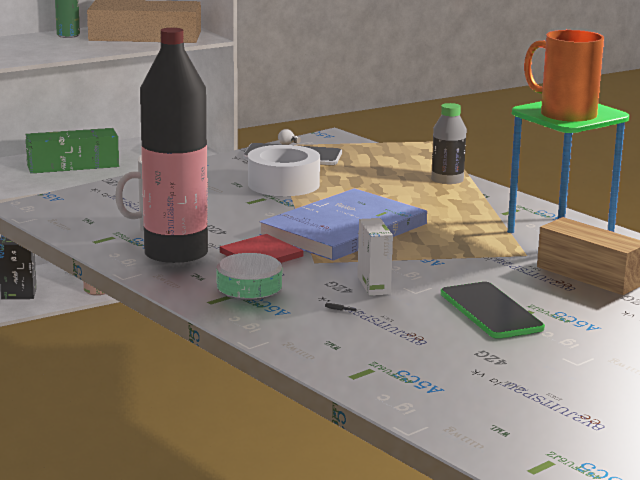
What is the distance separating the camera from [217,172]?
2345mm

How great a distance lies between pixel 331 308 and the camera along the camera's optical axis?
6.023 ft

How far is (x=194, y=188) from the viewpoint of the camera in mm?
1950

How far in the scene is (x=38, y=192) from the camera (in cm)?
317.8

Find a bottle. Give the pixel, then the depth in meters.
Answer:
(449, 146), 2.286 meters

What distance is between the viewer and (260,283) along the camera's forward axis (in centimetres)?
185.0

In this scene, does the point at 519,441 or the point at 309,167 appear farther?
the point at 309,167

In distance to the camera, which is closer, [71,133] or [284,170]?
[284,170]

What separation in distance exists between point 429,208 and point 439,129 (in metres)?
0.155

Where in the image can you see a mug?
(568, 74)

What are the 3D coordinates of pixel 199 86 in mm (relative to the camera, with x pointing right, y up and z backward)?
(-159, 202, -1916)

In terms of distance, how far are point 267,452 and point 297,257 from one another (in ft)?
2.661

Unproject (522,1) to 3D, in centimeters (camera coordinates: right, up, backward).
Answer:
(71.6, 84.3, -514.1)

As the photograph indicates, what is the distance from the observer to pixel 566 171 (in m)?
1.987

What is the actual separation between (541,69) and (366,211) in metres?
3.302

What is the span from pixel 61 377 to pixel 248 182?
2.988 ft

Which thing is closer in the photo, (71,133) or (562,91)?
(562,91)

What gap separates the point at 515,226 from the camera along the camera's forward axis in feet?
6.997

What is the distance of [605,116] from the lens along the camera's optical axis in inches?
79.29
